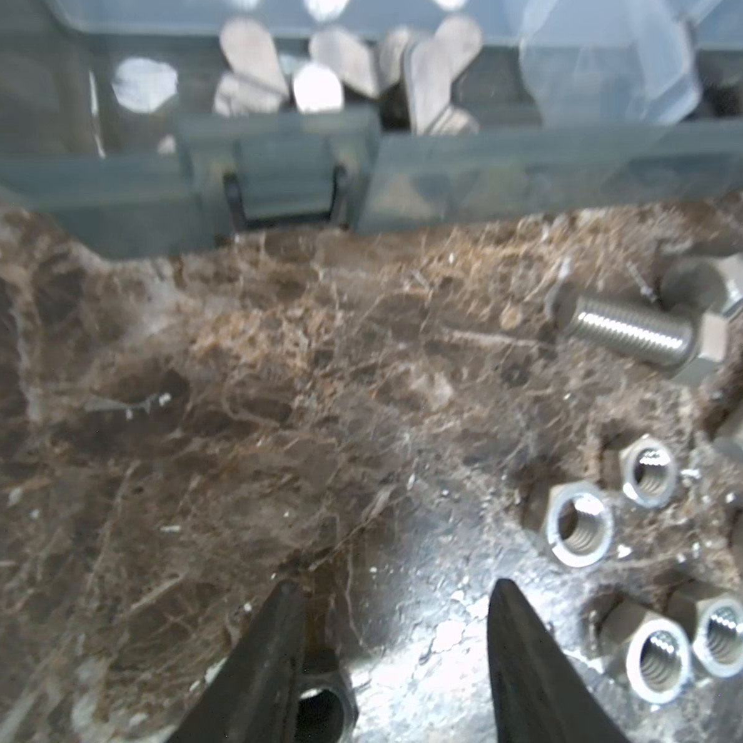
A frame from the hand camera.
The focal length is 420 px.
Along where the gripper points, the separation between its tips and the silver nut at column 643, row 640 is 1.8 centimetres.
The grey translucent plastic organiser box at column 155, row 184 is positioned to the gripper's left.
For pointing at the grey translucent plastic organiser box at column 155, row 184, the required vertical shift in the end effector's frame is up.
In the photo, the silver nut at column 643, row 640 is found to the right of the gripper.
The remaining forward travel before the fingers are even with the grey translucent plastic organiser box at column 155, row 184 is 2.3 centimetres.
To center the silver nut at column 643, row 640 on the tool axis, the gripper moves 7.7 centimetres right and 4.1 centimetres down.
